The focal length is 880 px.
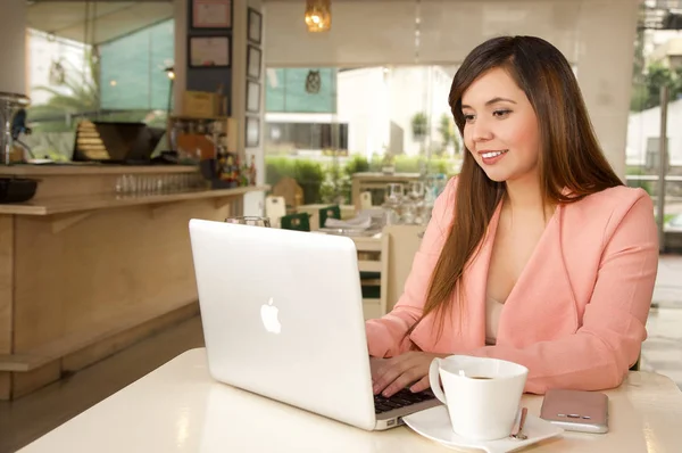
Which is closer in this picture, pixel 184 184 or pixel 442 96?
pixel 184 184

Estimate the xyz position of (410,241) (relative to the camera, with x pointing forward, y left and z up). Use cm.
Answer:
(382, -31, -7)

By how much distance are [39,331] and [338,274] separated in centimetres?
385

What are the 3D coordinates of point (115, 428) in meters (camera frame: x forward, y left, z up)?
(1.20, 0.31, -0.28)

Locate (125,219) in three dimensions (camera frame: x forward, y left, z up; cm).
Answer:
(570, 140, 5)

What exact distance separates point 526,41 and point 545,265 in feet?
1.41

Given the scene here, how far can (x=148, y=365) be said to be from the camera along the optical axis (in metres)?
5.02

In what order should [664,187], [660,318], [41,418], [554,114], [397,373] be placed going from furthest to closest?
[664,187] → [660,318] → [41,418] → [554,114] → [397,373]

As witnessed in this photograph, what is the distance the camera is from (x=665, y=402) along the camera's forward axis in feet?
4.50

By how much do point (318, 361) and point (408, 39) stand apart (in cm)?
915

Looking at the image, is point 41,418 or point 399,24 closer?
point 41,418

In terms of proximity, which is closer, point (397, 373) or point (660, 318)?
point (397, 373)

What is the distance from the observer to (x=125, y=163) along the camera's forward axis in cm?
596

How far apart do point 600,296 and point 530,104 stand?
38 centimetres

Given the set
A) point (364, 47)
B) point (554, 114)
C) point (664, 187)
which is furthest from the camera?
point (364, 47)

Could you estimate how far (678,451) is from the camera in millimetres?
1139

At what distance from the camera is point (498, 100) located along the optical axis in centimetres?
165

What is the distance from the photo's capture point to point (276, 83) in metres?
10.5

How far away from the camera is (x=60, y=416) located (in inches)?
159

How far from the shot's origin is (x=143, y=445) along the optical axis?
1.14m

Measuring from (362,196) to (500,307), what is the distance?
596cm

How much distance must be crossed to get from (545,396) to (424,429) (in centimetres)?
26

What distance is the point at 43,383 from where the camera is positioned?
15.1 feet
